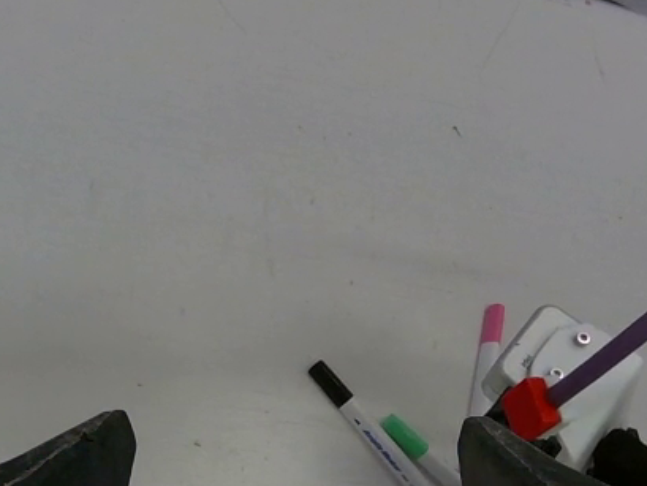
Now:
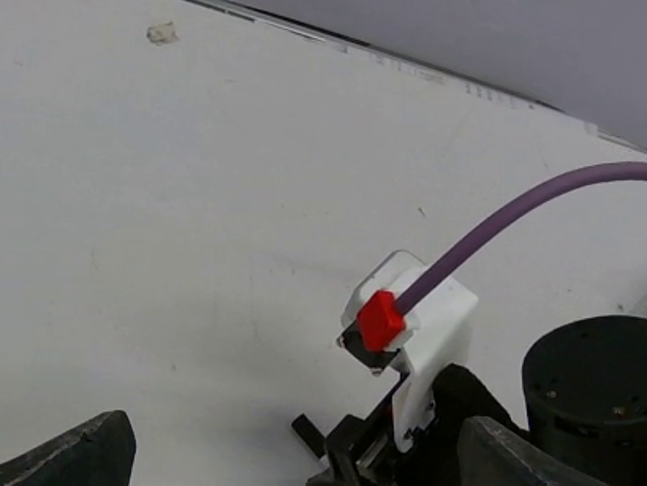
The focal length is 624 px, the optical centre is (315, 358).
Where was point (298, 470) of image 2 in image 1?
[316, 421]
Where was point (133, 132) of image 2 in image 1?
[135, 47]
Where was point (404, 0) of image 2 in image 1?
out of view
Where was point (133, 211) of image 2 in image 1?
[136, 138]
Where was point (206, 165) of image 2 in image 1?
[216, 83]
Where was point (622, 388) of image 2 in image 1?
moved
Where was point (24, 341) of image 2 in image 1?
[23, 285]
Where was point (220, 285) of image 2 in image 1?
[232, 220]
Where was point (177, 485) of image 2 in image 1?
[187, 437]
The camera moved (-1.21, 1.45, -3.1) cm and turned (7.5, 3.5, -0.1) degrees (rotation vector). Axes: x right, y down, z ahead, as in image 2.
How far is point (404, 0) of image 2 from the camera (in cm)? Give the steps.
Same point in image 1: out of view, so can't triangulate
Estimated depth ~ 58.6 cm
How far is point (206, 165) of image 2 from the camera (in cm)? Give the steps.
Same point in image 1: (216, 83)
Lens distortion: small
With the camera's turn undone = (216, 83) rotated by (-7.5, -3.5, 0.1) degrees = (182, 173)
Disparity in x = 182 - 206 = -24 px
Pixels from centre = 182 - 315 = -133 px
Depth = (focal length * move right - pixels from centre * move ahead) / disparity = (624 * (-1.21) - (-133) * (-3.1)) / (-24) = (-755.04 - 412.3) / (-24) = -1167.34 / (-24) = 48.6 cm
